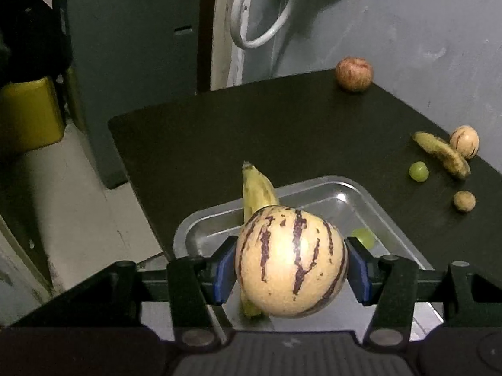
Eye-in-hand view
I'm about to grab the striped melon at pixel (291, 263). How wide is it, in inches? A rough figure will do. ~2 inches.
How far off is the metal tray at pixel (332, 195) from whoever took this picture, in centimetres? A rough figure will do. ~35 centimetres.
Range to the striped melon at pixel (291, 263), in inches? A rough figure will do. ~5 inches.
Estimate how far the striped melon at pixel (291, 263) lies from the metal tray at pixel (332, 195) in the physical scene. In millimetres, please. ~238 millimetres.
